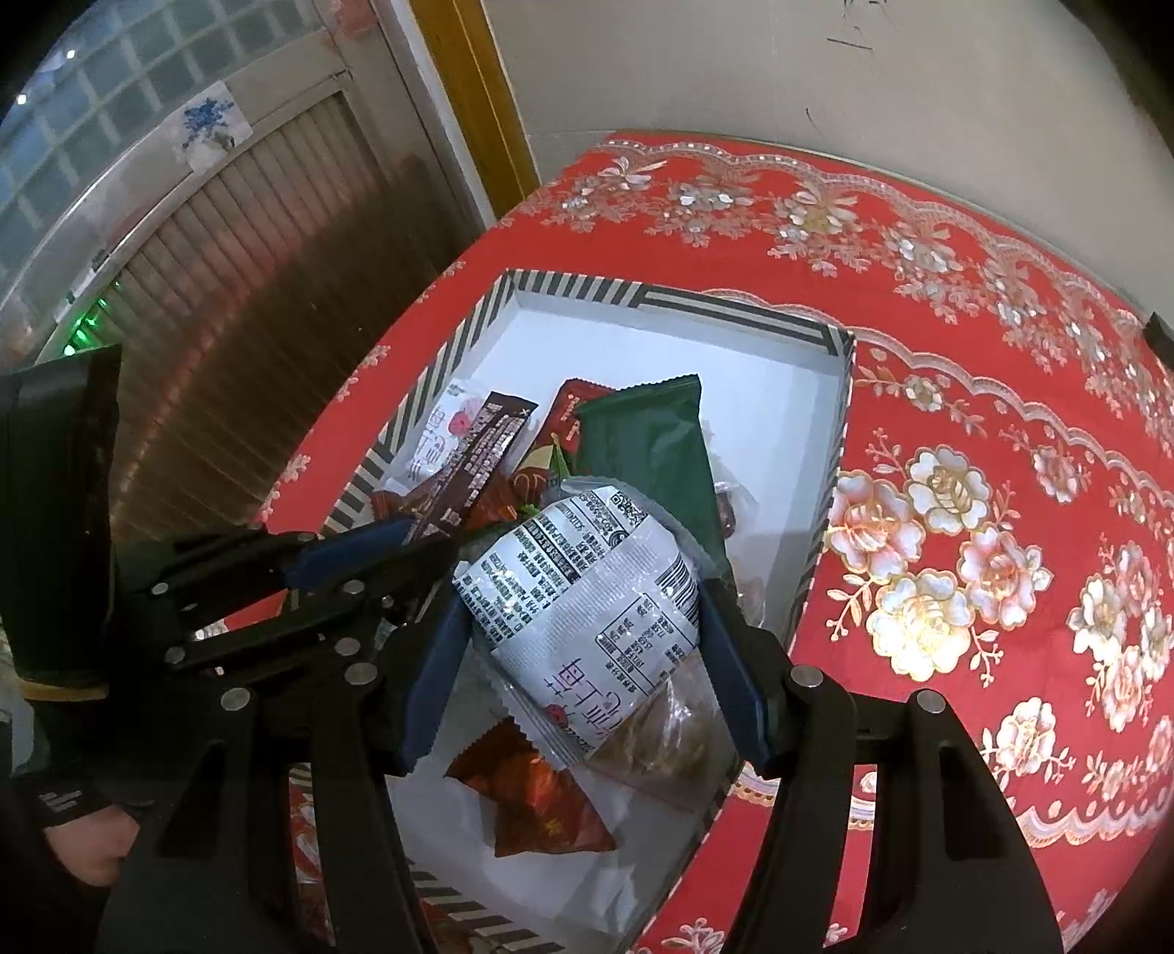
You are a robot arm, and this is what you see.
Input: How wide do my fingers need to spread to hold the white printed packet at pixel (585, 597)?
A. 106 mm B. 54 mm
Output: B
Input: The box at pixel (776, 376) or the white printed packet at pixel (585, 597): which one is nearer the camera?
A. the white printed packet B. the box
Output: A
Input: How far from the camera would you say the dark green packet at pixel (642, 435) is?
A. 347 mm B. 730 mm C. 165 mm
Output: C
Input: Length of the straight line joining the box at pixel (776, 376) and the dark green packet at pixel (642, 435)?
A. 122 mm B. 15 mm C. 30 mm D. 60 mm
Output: A
